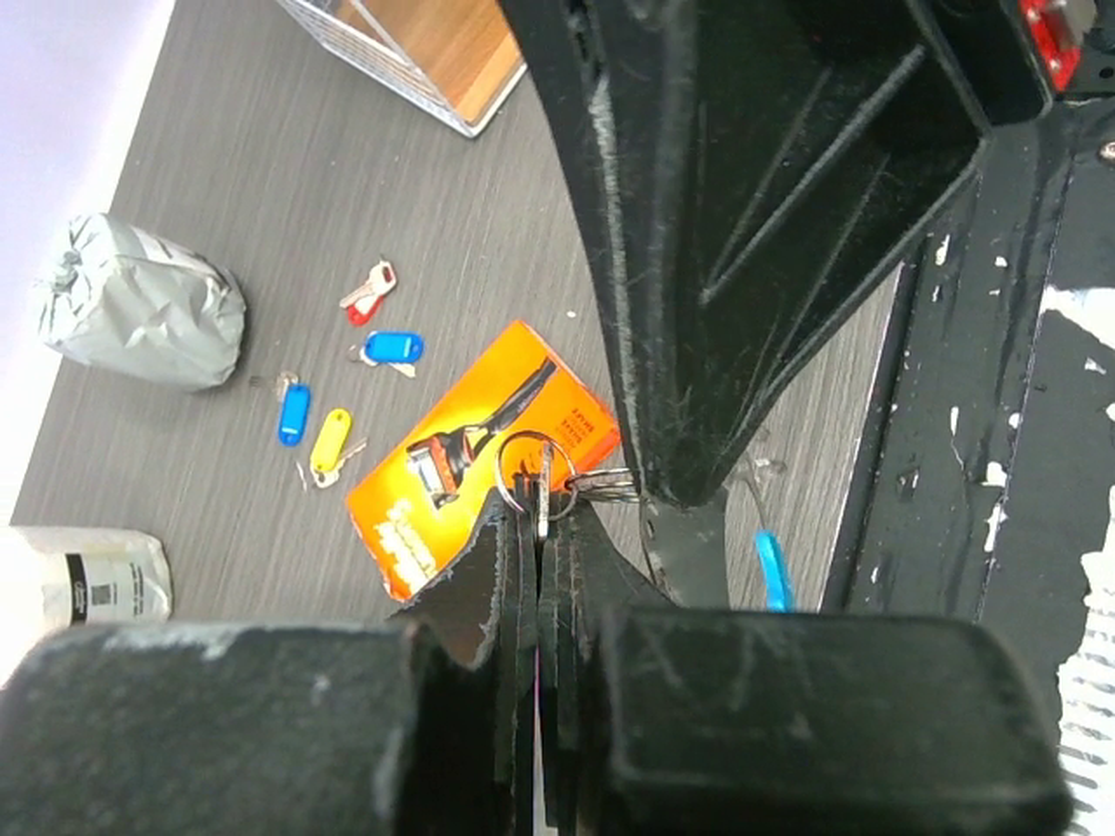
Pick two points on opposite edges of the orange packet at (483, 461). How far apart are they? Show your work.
Real span ≈ 17.8 cm
Edge pixels: (378, 561), (574, 375)
Apparent span = √((574 − 378)² + (561 − 375)²) = 270 px
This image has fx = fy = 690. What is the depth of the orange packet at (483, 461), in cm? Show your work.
Distance = focal length × real span ÷ apparent span = 690 × 17.8 ÷ 270 = 45.5 cm
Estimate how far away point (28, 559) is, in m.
0.46
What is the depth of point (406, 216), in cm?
51.7
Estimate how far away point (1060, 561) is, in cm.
32.9
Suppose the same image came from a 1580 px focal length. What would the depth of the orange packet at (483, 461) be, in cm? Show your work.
Distance = focal length × real span ÷ apparent span = 1580 × 17.8 ÷ 270 = 104.2 cm
